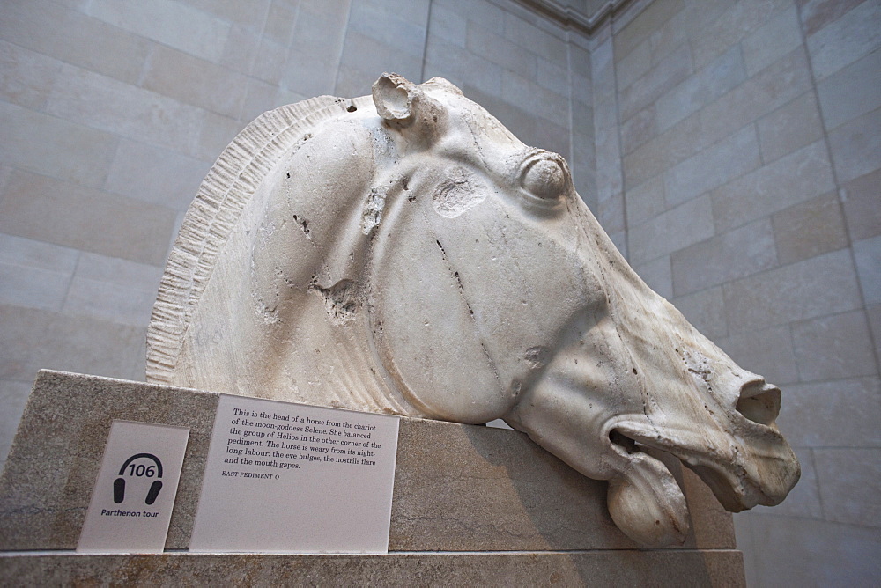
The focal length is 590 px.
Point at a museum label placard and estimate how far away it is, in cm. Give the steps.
Pixel: (297, 481)
Edge pixels: (202, 486), (394, 474)
Apparent size = √((394 − 202)² + (486 − 474)²) = 192 px
Physical size ≈ 18.8 cm
Distance = focal length × physical size ÷ apparent size = 590 × 18.8 ÷ 192 = 57.8 cm
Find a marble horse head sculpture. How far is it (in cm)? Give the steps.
Pixel: (451, 303)
Edge pixels: (200, 188), (795, 461)
Apparent size = √((795 − 200)² + (461 − 188)²) = 655 px
Physical size ≈ 79.5 cm
Distance = focal length × physical size ÷ apparent size = 590 × 79.5 ÷ 655 = 71.6 cm
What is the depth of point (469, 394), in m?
0.684
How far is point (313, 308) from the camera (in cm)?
73.5
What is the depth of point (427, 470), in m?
0.656
